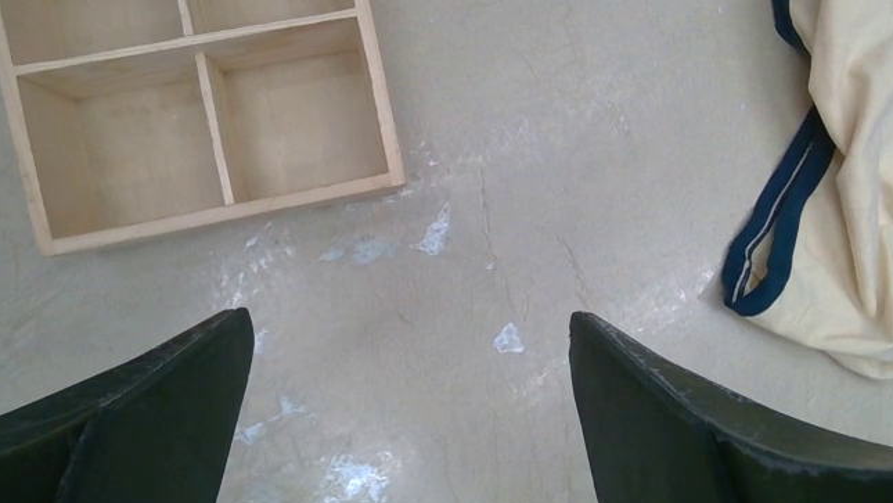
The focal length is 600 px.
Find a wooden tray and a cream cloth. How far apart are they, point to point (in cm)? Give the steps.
Wooden tray: pixel (172, 63), depth ≈ 27.7 cm
Cream cloth: pixel (877, 234), depth ≈ 33.8 cm
Offset across the image ≈ 38.4 cm
Depth offset = 33.8 - 27.7 = 6.1 cm
Straight-line distance = sqrt(offset across the image^2 + depth offset^2) = sqrt(38.4^2 + 6.1^2) = 38.9 cm
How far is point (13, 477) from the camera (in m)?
0.06
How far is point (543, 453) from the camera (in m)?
0.33
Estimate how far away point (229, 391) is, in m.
0.13
